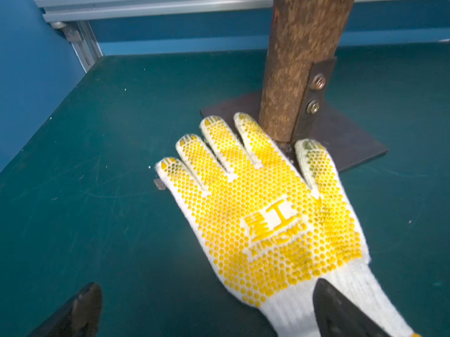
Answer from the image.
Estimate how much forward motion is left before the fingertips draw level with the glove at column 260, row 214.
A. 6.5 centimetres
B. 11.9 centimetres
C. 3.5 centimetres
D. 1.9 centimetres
A. 6.5 centimetres
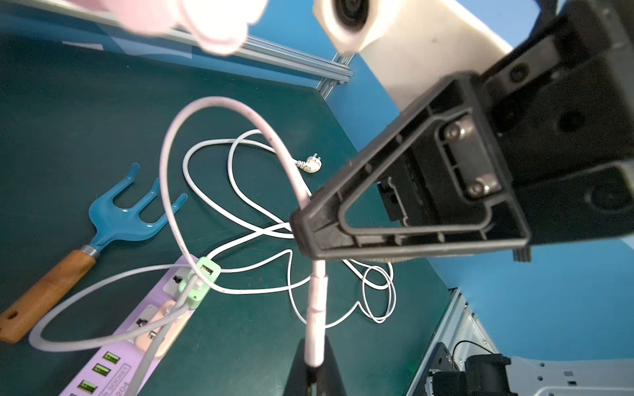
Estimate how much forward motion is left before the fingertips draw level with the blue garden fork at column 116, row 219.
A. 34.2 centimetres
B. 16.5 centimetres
B. 16.5 centimetres
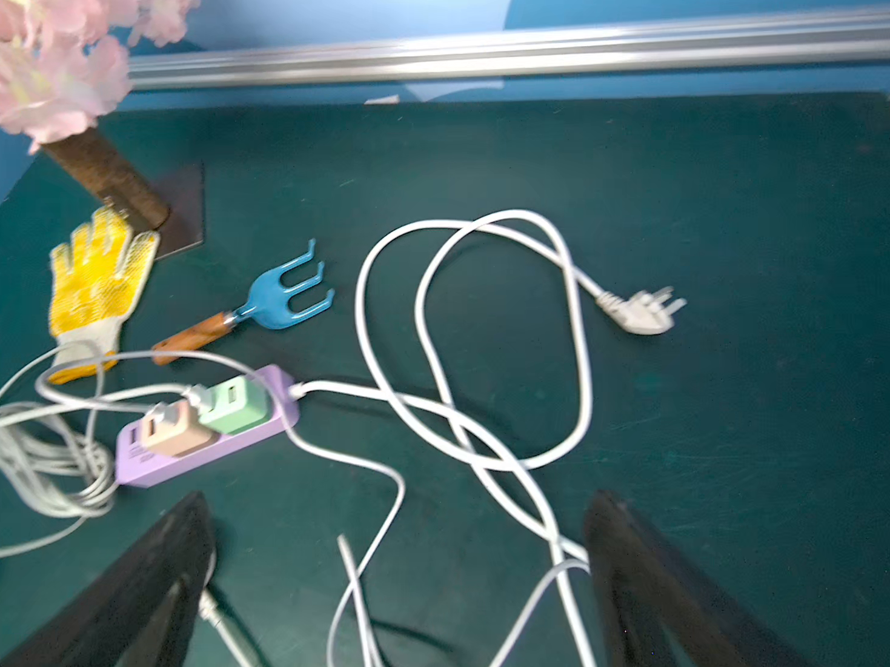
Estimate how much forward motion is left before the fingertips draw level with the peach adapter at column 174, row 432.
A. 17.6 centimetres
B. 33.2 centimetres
A. 17.6 centimetres
